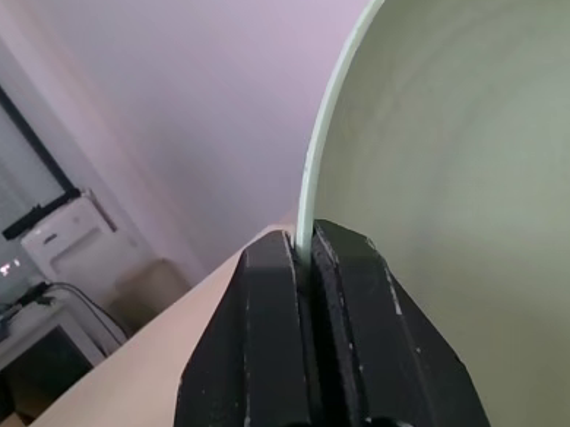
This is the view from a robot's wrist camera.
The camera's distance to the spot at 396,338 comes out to sixty-nine millimetres.
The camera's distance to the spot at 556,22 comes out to one hundred thirty-two millimetres.
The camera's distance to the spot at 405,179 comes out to one hundred twenty-one millimetres.
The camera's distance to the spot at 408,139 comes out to one hundred twenty-one millimetres.
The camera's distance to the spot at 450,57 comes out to one hundred twenty-three millimetres.
